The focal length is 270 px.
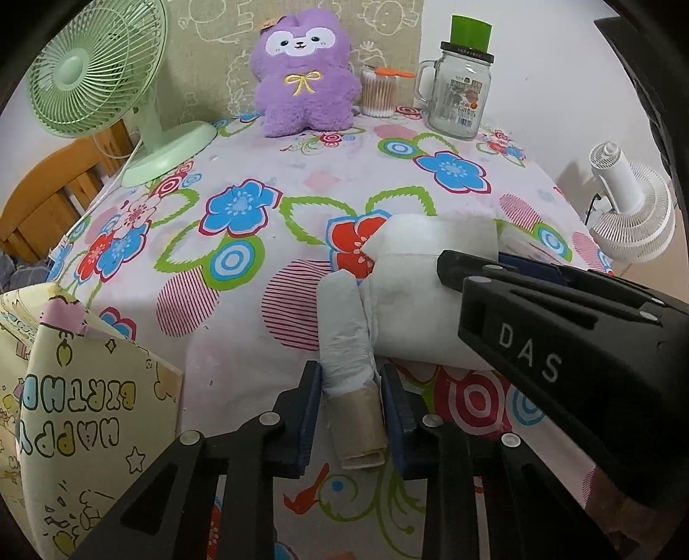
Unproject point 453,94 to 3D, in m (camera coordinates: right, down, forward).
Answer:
(0.138, -0.269, 0.248)

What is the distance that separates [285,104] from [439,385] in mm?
336

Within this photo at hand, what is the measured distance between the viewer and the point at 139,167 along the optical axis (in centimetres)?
25.2

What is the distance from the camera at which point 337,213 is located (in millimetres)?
203

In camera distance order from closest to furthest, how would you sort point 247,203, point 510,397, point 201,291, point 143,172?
1. point 510,397
2. point 201,291
3. point 247,203
4. point 143,172

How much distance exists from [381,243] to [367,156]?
157mm

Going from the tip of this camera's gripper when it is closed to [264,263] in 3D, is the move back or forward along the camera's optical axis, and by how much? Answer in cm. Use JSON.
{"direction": "forward", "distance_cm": 4.6}

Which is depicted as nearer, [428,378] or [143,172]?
[428,378]

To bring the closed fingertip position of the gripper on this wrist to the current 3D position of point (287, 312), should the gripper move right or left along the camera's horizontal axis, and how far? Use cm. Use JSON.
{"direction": "left", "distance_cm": 3.6}

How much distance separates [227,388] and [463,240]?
0.514ft

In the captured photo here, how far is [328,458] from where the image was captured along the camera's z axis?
11.5cm

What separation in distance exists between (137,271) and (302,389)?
19.3cm

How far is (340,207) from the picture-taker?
20.7 cm

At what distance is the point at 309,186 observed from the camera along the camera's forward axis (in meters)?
0.224

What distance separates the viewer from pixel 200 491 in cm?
4.9

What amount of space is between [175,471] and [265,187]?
234 mm

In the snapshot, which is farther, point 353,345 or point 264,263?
point 264,263

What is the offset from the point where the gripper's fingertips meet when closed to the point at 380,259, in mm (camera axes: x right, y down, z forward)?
(19, -58, 17)

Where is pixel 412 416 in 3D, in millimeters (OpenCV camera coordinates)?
(22, 39, 82)

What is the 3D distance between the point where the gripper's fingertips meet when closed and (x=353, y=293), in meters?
0.039

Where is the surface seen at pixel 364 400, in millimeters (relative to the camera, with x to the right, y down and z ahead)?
(7, 42, 106)

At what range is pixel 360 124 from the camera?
30.9cm

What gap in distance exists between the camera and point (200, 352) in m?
0.141

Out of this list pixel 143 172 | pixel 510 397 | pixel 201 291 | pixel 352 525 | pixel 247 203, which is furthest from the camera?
pixel 143 172

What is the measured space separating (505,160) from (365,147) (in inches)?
7.77

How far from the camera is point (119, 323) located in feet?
0.491

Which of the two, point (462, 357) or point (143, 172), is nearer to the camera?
point (462, 357)
